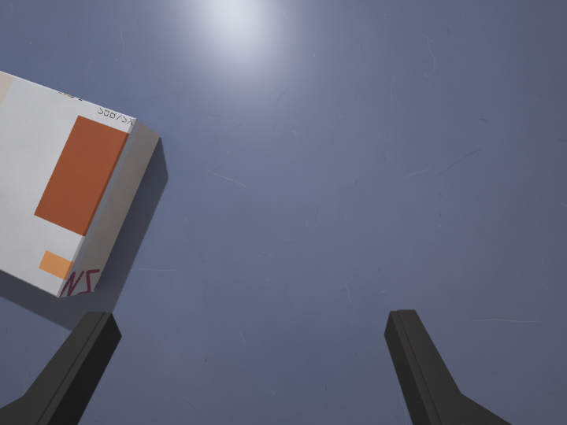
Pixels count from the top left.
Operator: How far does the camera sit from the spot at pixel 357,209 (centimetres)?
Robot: Approximately 15 cm.
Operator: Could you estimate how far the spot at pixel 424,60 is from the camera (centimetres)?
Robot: Approximately 15 cm.
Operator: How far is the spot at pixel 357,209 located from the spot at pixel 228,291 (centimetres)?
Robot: Approximately 7 cm.
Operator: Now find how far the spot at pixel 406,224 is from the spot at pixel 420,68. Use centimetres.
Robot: Approximately 8 cm.
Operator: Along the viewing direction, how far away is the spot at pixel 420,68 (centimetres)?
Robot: Approximately 15 cm.
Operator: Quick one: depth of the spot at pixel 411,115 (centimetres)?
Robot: Approximately 15 cm.
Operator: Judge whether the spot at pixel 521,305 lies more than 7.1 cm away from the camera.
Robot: Yep.
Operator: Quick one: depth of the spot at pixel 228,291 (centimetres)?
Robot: Approximately 15 cm.
